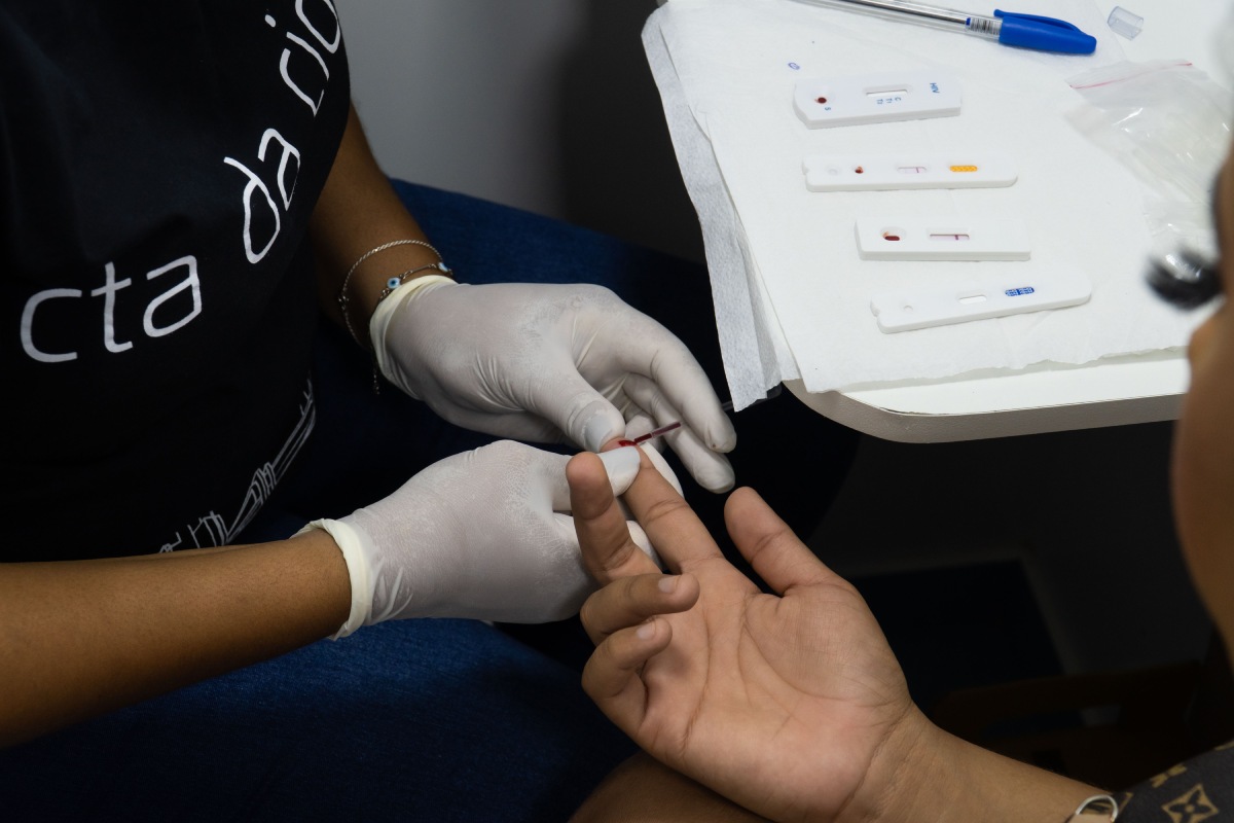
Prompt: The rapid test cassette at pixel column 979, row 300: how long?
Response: 7.8 cm

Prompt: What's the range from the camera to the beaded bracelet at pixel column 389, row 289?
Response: 69.2 cm

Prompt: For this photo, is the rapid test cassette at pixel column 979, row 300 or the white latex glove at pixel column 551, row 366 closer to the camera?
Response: The rapid test cassette

